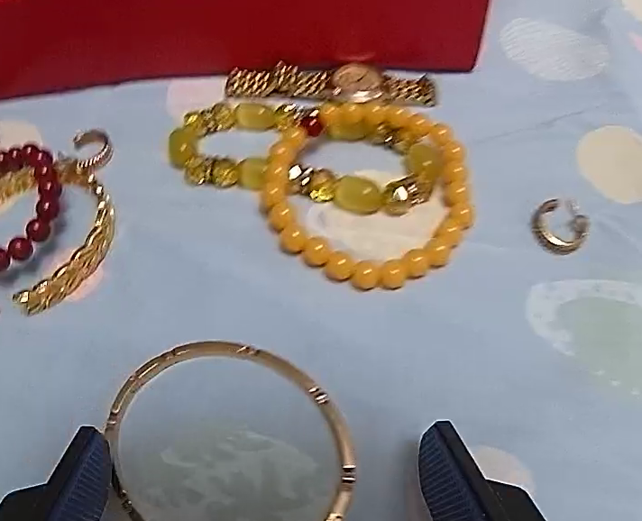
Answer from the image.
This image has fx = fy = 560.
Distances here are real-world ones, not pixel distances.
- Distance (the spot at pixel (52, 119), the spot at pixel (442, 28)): 0.149 meters
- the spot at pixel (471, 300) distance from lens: 0.149 meters
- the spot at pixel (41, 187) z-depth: 0.156 meters
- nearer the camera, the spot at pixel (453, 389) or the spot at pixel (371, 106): the spot at pixel (453, 389)
